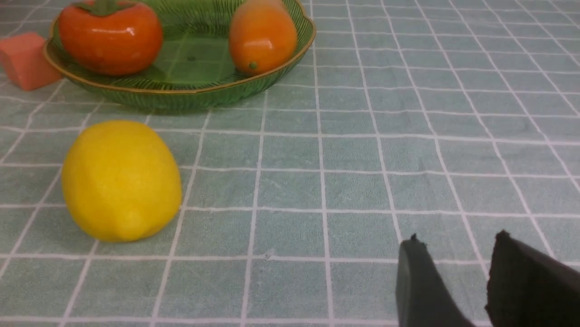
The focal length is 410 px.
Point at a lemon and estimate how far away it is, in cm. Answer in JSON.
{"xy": [121, 180], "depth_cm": 23.2}
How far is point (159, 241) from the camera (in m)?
0.26
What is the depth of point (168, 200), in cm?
25.1
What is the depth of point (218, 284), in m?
0.24
